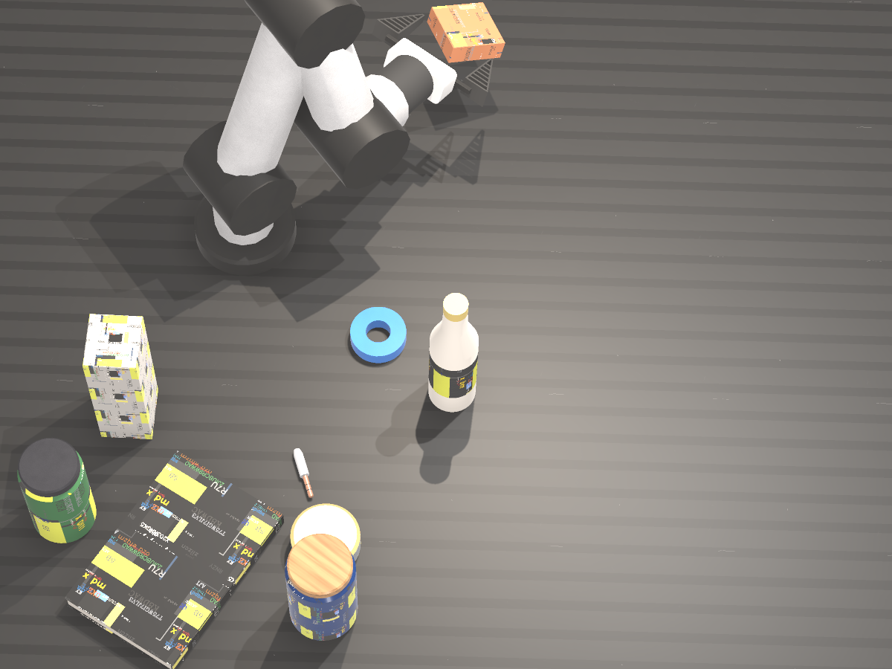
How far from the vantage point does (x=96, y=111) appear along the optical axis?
10.205 ft

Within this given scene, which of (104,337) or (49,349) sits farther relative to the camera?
(49,349)

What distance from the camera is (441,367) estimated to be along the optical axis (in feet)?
9.22

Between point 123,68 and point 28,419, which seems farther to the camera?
point 123,68

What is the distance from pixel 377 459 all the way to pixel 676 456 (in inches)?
14.70

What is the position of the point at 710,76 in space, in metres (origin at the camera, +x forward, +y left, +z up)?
(3.154, -0.363, 0.354)

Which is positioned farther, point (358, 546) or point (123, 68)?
point (123, 68)

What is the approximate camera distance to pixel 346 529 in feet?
9.17

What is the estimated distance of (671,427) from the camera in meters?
2.90

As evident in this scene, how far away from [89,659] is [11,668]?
93mm

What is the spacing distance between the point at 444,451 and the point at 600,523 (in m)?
0.21

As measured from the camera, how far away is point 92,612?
2.75m

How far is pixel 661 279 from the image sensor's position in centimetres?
300.5

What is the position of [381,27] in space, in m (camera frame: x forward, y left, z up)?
(2.951, 0.082, 0.393)

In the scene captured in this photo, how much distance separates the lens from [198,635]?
9.040 feet

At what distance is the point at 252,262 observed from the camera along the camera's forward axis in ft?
9.74

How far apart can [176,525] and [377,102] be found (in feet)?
1.88
